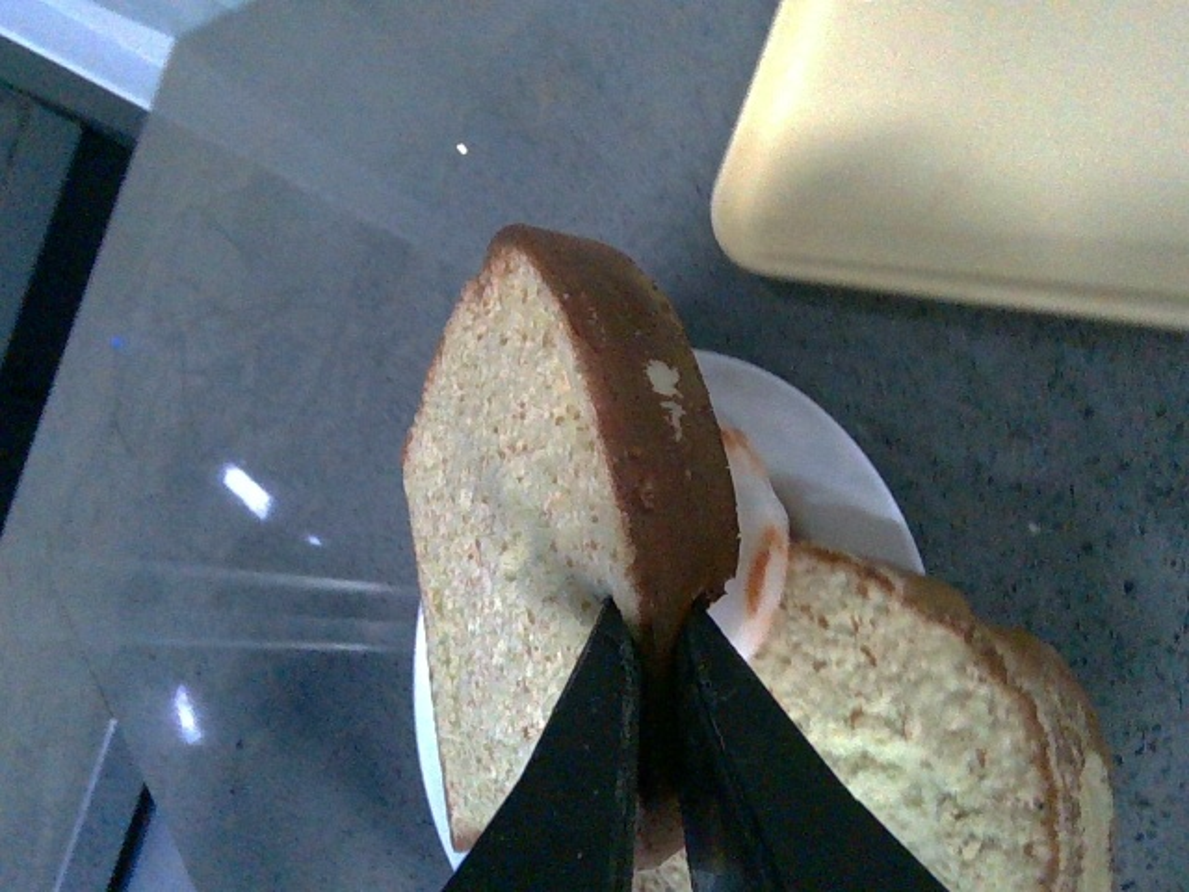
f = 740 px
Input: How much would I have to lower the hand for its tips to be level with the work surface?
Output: about 4.9 in
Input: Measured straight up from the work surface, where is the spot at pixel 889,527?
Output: about 0.6 in
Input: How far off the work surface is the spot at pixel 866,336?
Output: about 0.0 in
